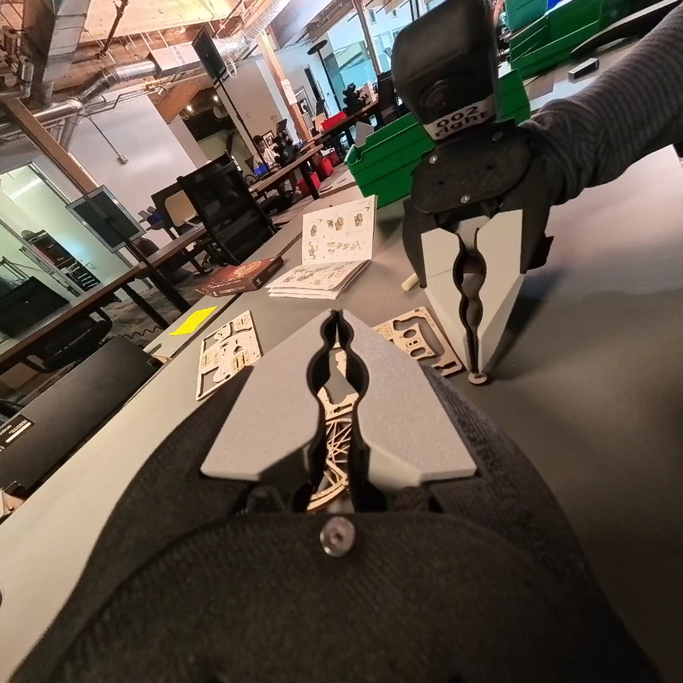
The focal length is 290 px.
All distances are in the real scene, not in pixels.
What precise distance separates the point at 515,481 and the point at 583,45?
3.633 ft

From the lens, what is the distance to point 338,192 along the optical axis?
0.878 meters

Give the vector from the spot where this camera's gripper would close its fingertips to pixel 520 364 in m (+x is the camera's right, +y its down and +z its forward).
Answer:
(0.117, 0.030, 0.035)

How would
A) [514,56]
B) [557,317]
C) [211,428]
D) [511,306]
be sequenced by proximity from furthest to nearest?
1. [514,56]
2. [557,317]
3. [511,306]
4. [211,428]

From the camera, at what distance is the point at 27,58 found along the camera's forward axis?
2.953 meters

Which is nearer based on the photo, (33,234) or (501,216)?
(501,216)

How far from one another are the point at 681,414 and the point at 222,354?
1.360 feet

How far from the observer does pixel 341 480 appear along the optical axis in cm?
17.9

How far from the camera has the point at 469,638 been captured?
40 millimetres

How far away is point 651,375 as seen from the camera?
150 millimetres

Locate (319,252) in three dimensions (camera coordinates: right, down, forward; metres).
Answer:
(-0.037, -0.149, 0.483)

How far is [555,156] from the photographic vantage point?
0.633 ft

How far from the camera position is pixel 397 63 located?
0.136 metres

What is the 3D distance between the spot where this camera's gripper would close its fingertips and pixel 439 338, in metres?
0.115

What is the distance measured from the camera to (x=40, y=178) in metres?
4.559

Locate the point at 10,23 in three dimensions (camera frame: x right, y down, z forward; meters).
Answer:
(-3.466, -3.328, 2.997)

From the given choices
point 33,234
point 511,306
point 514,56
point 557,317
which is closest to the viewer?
point 511,306

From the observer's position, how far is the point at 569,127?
0.187m

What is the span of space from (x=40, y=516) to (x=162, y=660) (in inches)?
16.82

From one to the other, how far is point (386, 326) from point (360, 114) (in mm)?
4735

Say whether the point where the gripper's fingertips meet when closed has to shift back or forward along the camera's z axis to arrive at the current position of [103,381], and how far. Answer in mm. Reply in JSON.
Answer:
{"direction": "forward", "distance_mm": 338}

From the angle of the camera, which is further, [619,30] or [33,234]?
[33,234]

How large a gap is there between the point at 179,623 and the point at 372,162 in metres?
0.594

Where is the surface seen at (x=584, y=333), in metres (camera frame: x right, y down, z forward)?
(0.156, -0.005, 0.183)

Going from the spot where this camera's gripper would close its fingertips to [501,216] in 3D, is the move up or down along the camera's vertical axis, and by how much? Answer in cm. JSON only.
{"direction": "up", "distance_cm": 6.4}

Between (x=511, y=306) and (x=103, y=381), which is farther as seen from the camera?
(x=103, y=381)

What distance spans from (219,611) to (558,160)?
0.904 feet
